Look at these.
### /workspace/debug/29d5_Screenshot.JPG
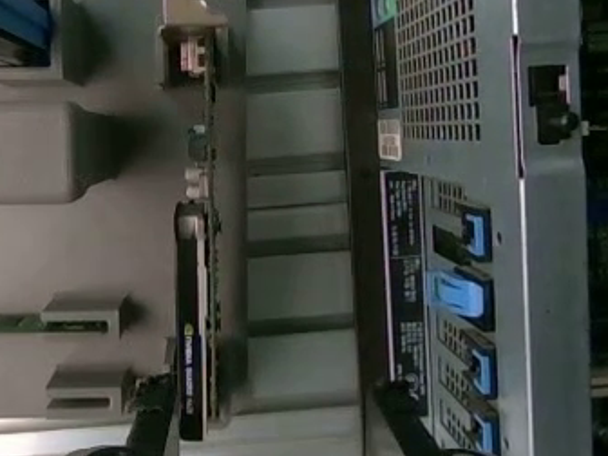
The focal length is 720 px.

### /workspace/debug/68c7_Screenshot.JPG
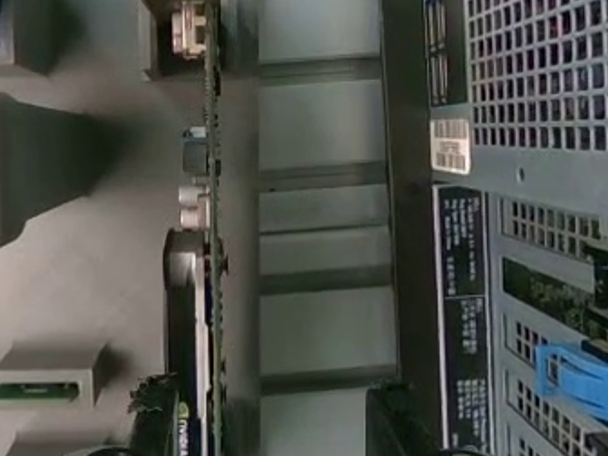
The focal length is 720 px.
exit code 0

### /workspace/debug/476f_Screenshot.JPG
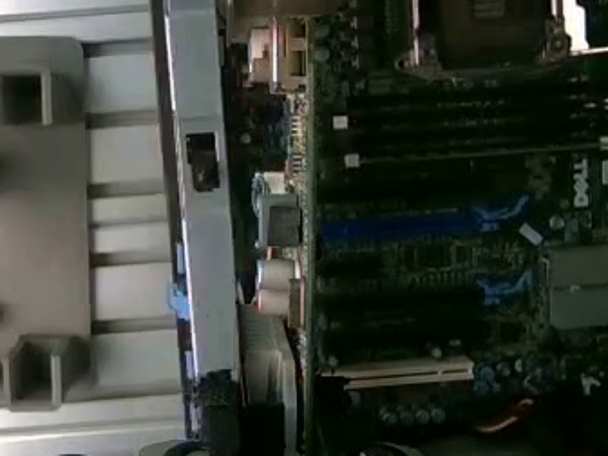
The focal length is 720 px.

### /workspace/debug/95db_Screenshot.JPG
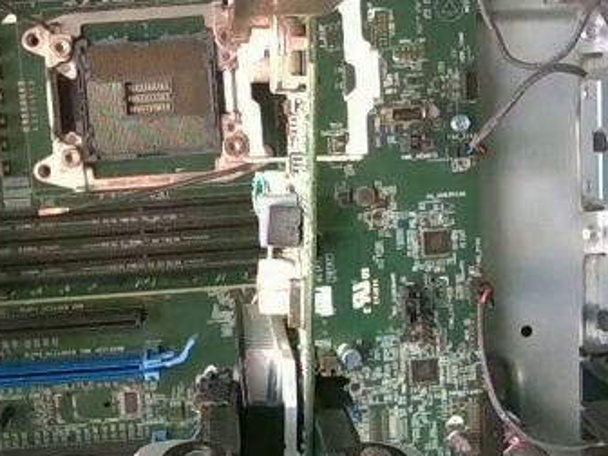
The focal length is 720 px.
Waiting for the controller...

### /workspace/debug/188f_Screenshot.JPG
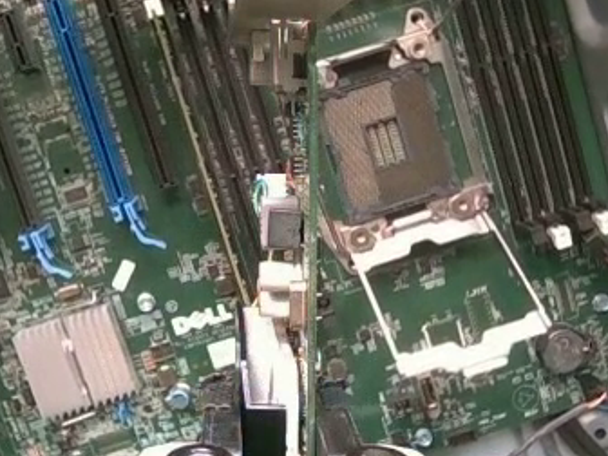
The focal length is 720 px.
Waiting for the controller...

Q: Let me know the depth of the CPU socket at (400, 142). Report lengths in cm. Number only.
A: 31.3
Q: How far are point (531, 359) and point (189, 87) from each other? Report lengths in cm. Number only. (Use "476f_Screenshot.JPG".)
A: 27.9
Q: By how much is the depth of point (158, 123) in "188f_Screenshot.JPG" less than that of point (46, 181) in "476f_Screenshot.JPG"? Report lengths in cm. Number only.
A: 9.2
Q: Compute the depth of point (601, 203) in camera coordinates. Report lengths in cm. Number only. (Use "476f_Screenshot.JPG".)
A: 41.3
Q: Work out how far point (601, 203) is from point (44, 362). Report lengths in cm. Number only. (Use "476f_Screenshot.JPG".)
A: 32.2
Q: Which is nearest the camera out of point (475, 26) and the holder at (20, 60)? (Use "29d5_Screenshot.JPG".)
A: point (475, 26)
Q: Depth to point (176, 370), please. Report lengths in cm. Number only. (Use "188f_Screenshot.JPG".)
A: 31.7
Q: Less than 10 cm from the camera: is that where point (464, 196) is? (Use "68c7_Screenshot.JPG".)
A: no
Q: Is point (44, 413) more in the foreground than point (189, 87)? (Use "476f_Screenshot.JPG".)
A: no
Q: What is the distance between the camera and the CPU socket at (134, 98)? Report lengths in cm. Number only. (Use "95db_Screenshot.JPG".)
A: 29.6
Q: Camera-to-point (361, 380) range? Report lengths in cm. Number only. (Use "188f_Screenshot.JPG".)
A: 32.9
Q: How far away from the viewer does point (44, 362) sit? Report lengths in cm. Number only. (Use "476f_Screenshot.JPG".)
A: 38.4
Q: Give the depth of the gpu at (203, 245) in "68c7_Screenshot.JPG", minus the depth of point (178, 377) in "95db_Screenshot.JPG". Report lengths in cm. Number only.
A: -12.5
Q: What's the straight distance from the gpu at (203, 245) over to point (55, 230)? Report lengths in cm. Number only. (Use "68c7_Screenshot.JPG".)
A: 9.1
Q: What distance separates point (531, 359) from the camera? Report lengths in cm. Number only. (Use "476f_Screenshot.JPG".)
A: 42.0
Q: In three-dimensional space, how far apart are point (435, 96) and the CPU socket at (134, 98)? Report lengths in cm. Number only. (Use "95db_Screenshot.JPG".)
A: 13.0
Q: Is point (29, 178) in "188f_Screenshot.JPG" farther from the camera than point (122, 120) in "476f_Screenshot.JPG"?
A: no
